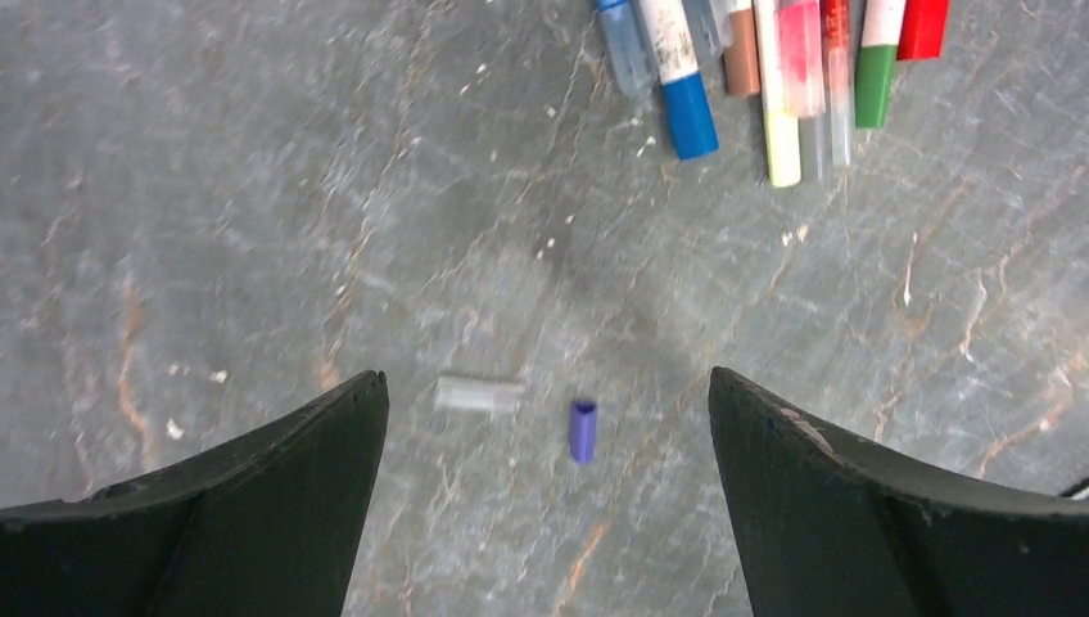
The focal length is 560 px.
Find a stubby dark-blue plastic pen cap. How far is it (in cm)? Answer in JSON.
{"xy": [682, 93], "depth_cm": 21.2}
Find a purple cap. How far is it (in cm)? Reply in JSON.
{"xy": [583, 408], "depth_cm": 27.8}
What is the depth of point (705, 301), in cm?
25.7
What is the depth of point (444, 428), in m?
0.289
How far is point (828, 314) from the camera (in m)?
0.256
